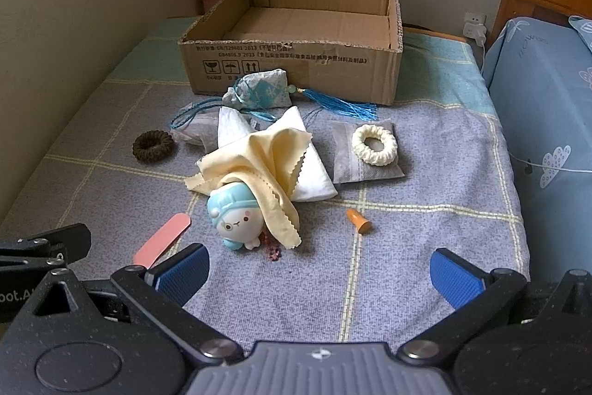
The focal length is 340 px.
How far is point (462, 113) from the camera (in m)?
0.381
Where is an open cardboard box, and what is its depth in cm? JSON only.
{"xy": [295, 69], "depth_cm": 36.7}
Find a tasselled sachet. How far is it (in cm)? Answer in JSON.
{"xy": [263, 93], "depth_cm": 37.4}
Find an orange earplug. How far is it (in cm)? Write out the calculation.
Pixel: (358, 220)
Edges: (346, 210), (368, 232)
Span in pixels = √((368 − 346)² + (232 − 210)²) = 31 px
Actual span ≈ 2.6 cm
Depth = focal length × actual span / span in pixels = 340 × 2.6 / 31 = 28.5 cm
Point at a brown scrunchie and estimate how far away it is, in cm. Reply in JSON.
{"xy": [152, 145], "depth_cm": 35.2}
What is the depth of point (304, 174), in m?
0.306
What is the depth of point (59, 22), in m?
0.346
